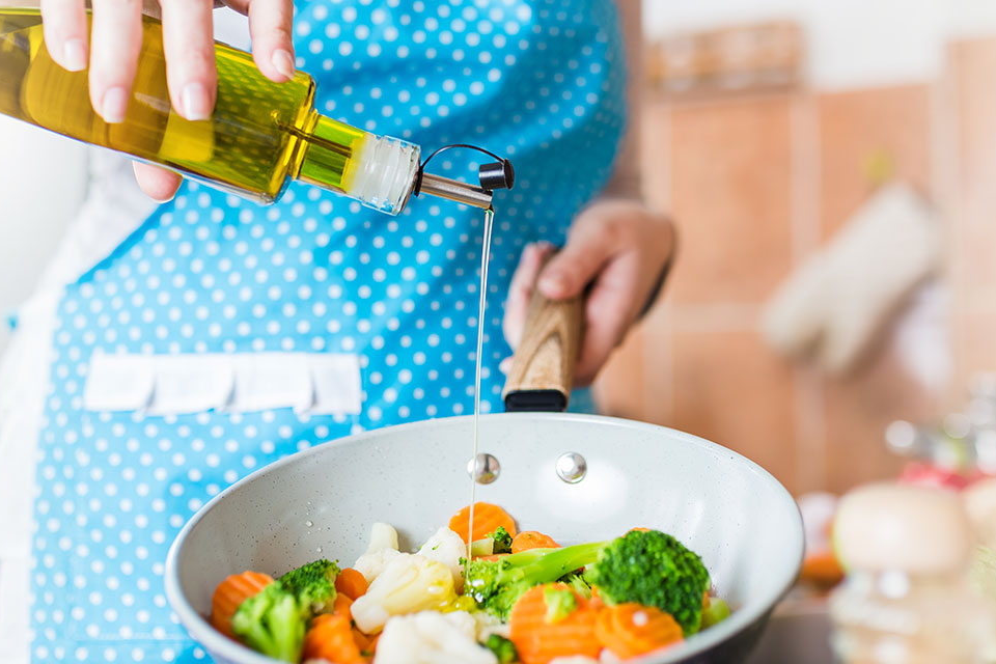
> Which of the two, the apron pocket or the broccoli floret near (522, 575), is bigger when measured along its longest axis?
the apron pocket
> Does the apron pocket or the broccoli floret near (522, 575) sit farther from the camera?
the apron pocket
